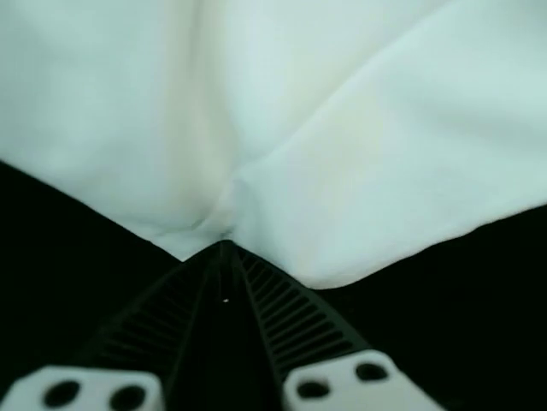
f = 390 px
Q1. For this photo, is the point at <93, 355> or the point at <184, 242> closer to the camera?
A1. point at <93, 355>

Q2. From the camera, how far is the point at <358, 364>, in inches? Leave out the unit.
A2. 3.6

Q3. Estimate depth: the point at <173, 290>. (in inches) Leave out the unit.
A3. 4.5

